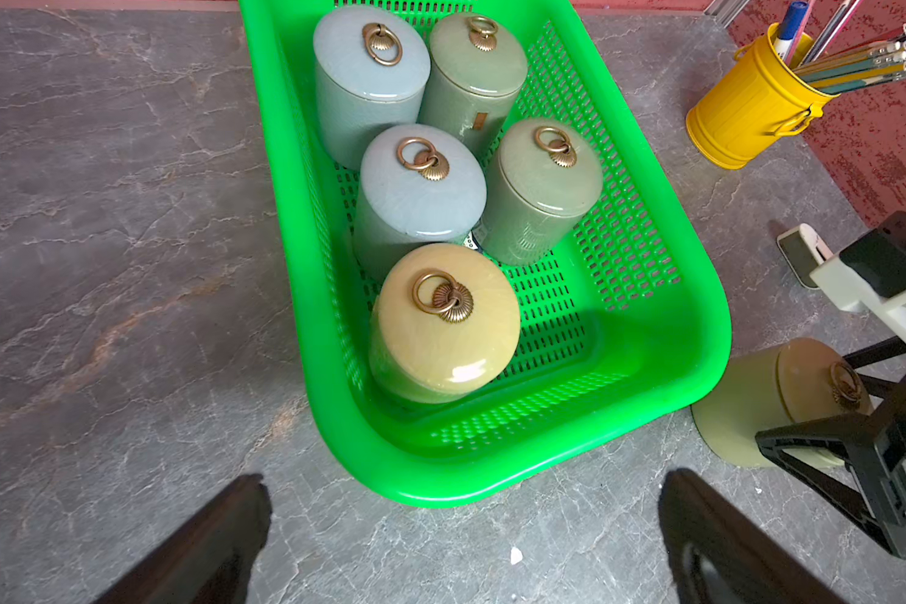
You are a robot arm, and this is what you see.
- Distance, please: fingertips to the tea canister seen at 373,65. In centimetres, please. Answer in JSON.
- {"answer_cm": 25.1}
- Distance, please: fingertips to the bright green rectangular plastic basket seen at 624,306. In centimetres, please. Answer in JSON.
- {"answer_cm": 26.9}
